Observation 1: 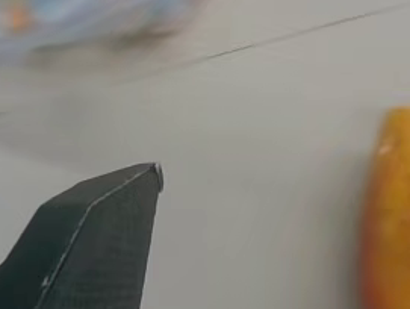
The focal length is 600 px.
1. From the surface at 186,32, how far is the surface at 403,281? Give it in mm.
They're about 231 millimeters apart.
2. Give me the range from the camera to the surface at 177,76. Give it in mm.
I'd estimate 369 millimeters.
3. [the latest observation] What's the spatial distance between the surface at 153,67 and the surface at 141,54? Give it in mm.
Roughly 16 millimeters in a straight line.
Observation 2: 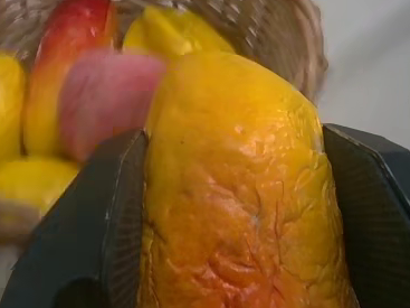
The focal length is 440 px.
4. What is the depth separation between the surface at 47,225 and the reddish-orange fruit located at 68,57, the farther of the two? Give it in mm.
The reddish-orange fruit located at 68,57 is 168 millimeters farther back.
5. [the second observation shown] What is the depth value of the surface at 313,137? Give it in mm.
91 millimeters or so.
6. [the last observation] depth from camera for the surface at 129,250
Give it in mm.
Estimated at 73 millimeters.
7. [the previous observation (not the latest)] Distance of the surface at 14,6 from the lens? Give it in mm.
That's 427 millimeters.
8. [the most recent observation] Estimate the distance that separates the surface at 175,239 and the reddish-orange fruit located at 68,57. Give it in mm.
It comes to 179 millimeters.
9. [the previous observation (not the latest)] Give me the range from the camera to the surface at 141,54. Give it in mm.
388 millimeters, roughly.
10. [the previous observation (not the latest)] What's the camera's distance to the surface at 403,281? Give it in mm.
215 millimeters.
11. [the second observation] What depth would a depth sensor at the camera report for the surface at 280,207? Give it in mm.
Around 80 millimeters.
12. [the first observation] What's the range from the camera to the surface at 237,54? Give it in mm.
Around 369 millimeters.
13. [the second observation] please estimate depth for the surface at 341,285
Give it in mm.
It's about 80 millimeters away.
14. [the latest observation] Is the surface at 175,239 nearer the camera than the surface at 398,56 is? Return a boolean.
True
